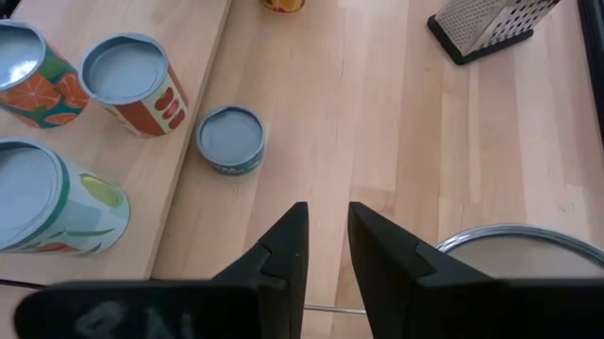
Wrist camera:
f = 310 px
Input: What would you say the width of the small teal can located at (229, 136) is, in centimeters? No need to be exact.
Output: 6 cm
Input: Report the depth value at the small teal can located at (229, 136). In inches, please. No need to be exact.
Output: 12 in
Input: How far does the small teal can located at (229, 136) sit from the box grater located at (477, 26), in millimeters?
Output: 303 mm
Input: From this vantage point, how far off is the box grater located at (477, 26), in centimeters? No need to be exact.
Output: 34 cm
